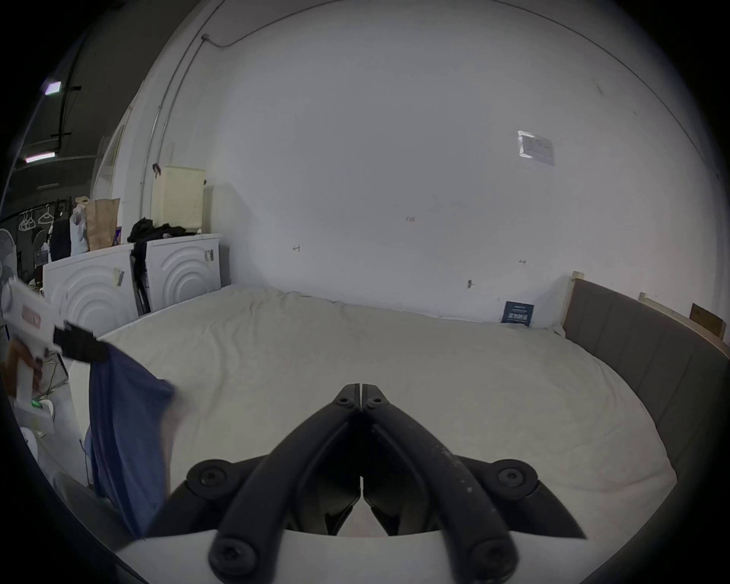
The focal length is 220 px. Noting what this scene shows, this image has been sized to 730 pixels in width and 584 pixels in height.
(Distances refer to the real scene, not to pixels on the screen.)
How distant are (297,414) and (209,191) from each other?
1.837m

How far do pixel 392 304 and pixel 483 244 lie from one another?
56.8 centimetres

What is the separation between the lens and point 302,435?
6.3 cm

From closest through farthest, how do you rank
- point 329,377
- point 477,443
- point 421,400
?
point 477,443, point 421,400, point 329,377

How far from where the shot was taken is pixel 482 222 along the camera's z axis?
3.049ft

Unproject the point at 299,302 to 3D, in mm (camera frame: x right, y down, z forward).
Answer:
(-330, 49, 1056)

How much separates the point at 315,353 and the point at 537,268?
3.701 feet

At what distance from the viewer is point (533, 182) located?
0.790m

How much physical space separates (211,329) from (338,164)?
101.5 centimetres

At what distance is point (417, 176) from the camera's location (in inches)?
37.82

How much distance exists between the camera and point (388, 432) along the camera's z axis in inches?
2.67

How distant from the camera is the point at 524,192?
822 millimetres

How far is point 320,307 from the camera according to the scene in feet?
3.352

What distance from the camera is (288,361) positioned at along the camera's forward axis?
22.23 inches

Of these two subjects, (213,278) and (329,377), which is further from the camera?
(213,278)

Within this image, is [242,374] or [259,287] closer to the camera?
[242,374]

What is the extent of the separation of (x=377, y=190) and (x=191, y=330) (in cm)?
105.2

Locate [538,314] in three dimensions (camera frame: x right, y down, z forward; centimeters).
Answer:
(94.6, 11.7, 93.3)

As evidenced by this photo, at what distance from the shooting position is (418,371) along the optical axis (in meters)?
0.570

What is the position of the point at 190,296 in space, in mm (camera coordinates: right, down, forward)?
(-1092, 22, 1065)

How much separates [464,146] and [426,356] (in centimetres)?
100.9

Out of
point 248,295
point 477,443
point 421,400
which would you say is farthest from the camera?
point 248,295

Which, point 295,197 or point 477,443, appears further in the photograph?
point 295,197
